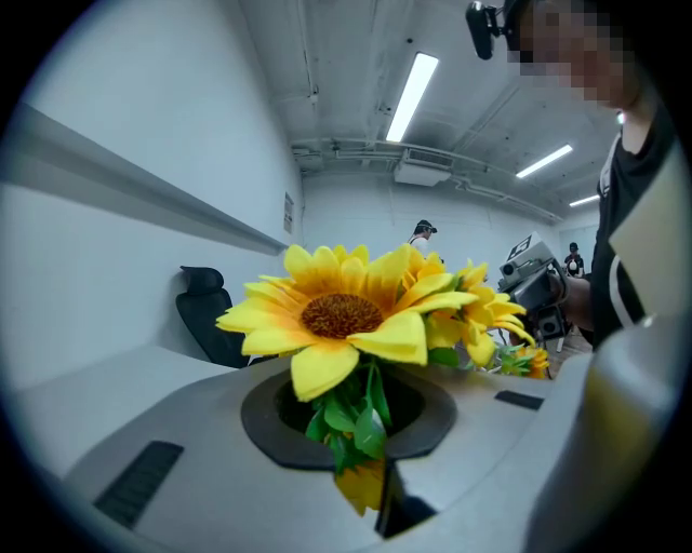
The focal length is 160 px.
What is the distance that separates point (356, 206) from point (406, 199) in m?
1.013

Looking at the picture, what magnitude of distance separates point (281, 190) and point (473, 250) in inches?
148.89

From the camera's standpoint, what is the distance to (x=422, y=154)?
2.141 m

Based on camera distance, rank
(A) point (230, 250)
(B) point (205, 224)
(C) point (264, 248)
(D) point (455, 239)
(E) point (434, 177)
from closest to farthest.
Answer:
(B) point (205, 224) < (A) point (230, 250) < (C) point (264, 248) < (E) point (434, 177) < (D) point (455, 239)

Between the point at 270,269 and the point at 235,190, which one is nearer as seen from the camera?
the point at 235,190

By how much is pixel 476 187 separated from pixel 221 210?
4.073 m

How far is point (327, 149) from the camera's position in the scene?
7.242ft

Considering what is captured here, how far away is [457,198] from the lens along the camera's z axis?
295.5cm

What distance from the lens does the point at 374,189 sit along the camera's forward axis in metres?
2.892

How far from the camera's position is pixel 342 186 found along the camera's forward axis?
9.437ft

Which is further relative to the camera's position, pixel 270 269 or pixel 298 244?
pixel 298 244

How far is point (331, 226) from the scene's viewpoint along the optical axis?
112.83 inches

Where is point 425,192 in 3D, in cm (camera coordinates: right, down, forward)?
(168.2, -166.3, 292.4)

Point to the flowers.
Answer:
(346,313)

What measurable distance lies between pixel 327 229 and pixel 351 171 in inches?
50.52

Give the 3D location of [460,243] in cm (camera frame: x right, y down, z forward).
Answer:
(243.1, -63.0, 293.7)

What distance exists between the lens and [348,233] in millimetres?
2872

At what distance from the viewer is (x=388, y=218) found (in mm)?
2897
